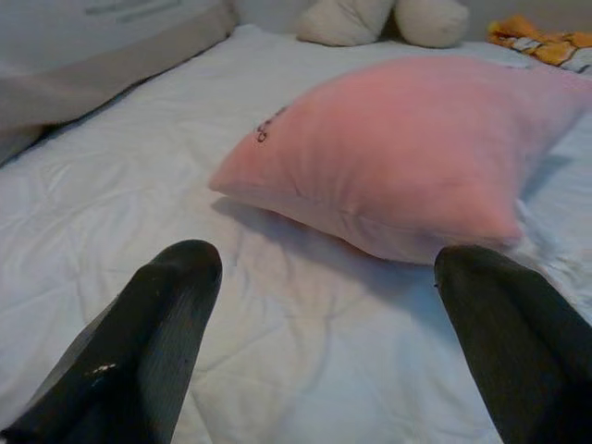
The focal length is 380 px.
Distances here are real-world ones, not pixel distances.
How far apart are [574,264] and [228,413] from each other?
33.0 centimetres

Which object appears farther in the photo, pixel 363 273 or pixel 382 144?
pixel 363 273

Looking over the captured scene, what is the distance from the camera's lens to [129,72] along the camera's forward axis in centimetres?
70.3

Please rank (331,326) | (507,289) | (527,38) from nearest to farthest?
(507,289), (331,326), (527,38)

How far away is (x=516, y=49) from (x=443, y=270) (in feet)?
4.087

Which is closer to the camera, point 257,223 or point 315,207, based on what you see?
point 315,207

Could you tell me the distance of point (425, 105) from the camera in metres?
0.290

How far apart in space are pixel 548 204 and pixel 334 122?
29.3 centimetres

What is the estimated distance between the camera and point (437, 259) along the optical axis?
106 millimetres

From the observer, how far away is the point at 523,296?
70mm

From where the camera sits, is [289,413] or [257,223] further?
[257,223]

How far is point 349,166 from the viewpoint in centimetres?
27.7

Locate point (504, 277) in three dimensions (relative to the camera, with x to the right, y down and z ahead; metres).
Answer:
(0.042, 0.011, 0.076)

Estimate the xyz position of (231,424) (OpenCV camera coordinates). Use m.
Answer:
(-0.044, 0.135, 0.252)

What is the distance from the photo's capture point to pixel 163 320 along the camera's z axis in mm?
66

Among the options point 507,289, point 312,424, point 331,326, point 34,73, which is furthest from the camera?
point 34,73

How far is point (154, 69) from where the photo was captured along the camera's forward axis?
782mm

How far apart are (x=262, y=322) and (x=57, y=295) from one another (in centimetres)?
17.2

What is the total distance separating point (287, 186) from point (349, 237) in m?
0.069

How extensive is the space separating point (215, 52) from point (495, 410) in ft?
3.430

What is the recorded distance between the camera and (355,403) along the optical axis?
10.06 inches

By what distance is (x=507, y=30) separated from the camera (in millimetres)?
1159

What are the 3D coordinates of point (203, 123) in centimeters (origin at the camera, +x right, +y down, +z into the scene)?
(-14.9, -15.4, 59.5)
